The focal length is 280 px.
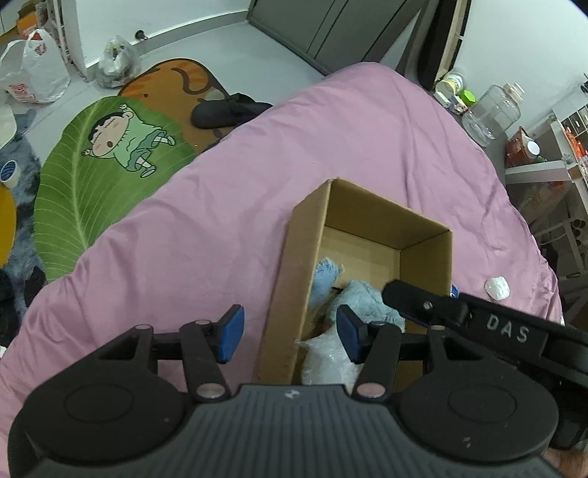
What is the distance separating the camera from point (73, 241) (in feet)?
1.953

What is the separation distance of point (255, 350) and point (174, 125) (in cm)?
83.2

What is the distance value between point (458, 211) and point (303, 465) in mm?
493

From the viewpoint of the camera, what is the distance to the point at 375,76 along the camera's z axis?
1.518 ft

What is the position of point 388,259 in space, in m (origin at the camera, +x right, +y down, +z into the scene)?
(0.125, 0.017, 0.335)

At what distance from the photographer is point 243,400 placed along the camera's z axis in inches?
2.23

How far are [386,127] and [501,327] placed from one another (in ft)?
1.356

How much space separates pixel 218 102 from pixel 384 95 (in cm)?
60.6

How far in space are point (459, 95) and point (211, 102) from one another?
83.4cm

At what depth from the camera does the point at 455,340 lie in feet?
0.260

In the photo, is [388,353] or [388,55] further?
[388,55]

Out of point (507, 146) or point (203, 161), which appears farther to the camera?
point (507, 146)

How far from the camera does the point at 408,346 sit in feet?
0.294

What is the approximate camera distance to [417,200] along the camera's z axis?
385 millimetres

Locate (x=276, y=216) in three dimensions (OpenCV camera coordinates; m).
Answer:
(-0.016, -0.033, 0.306)

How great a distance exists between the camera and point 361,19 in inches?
32.79

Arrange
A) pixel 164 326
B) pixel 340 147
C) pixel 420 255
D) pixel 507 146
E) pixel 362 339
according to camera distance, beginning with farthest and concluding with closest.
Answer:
pixel 507 146 → pixel 340 147 → pixel 420 255 → pixel 164 326 → pixel 362 339

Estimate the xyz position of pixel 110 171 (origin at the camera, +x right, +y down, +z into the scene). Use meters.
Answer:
(-0.555, -0.228, 0.688)

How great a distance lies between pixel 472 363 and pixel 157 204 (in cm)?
29.4

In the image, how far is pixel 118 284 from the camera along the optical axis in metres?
0.230

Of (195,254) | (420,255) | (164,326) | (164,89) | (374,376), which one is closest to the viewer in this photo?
(374,376)

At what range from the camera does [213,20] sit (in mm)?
981

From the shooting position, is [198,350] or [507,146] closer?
[198,350]
